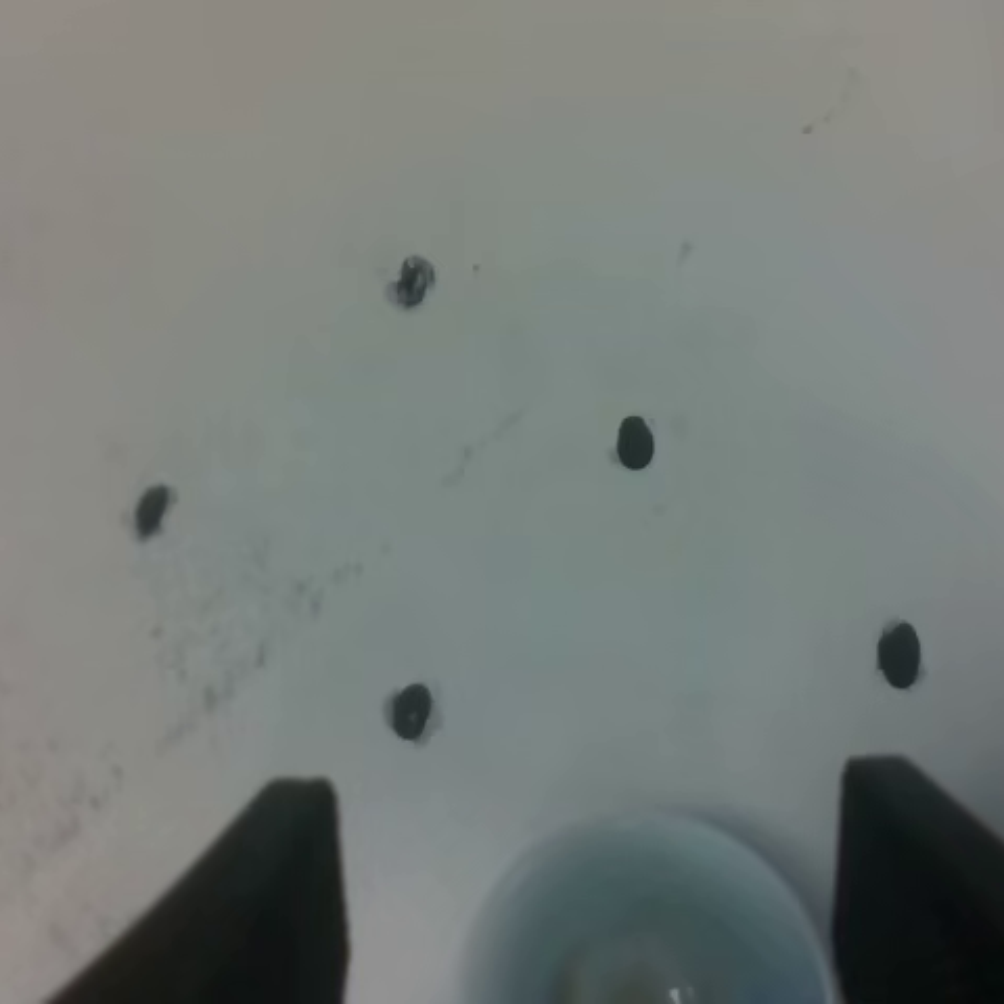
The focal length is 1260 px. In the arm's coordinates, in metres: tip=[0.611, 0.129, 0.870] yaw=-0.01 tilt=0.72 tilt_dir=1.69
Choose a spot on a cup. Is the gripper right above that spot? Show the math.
Cup: pixel (647, 921)
Where the gripper would land: (618, 877)
Offset right in the picture ≈ 0.004 m
Offset up in the picture ≈ -0.007 m
Picture right, in the arm's axes = (cos(yaw), sin(yaw)) = (cos(-0.01), sin(-0.01)) = (1.000, -0.010)
Picture up, in the arm's axes = (-sin(yaw), cos(yaw)) = (0.010, 1.000)
Move = offset right × picture right + offset up × picture up = 0.004 × (1.000, -0.010) + (-0.007) × (0.010, 1.000) = (0.004, -0.007) m
Goal = tip + move = (0.611, 0.129) + (0.004, -0.007) = (0.615, 0.122) m
Length of the move = √(0.004² + (-0.007)²) = 0.008 m
Lined up (within 0.02 m)? 0.008 < 0.02, so yes
